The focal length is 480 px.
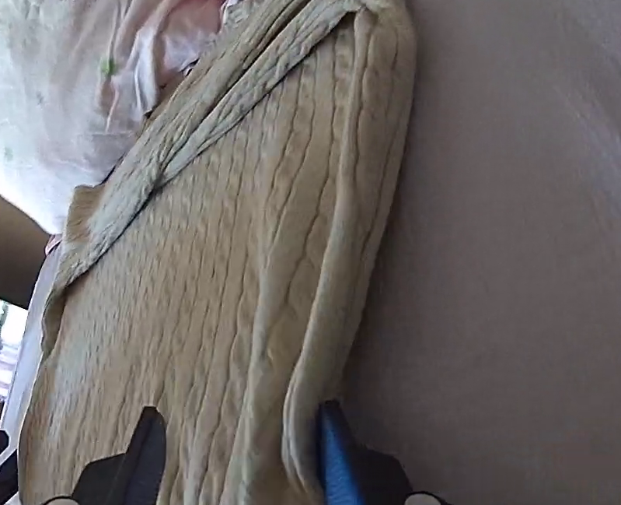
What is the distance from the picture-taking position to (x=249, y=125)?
27.1 cm

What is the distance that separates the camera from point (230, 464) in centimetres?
14.9

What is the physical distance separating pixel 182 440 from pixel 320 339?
9.0cm

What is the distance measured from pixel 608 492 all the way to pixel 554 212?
68 millimetres

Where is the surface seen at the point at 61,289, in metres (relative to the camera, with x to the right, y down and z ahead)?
(-0.275, 0.037, 0.479)

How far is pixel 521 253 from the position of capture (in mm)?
116

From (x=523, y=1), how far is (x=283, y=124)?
130mm

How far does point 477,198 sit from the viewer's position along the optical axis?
13.4 cm

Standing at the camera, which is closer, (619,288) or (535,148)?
(619,288)

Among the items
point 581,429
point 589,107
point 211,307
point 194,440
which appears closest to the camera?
point 581,429

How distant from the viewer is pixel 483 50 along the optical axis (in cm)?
15.3

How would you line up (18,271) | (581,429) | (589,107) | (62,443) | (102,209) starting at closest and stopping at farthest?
(581,429) → (589,107) → (62,443) → (102,209) → (18,271)

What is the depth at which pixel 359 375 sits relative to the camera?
0.14 m

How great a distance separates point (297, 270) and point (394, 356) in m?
0.05

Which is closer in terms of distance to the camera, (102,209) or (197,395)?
(197,395)

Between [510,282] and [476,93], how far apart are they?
0.07 meters

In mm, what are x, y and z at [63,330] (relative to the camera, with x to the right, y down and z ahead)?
(-261, 79, 455)

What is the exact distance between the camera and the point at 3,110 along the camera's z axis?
1.741 ft

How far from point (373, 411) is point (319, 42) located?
19.2cm

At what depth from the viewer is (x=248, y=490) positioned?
0.12 meters

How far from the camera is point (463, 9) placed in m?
0.17

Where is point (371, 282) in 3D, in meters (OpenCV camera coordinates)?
(0.020, 0.010, 0.154)
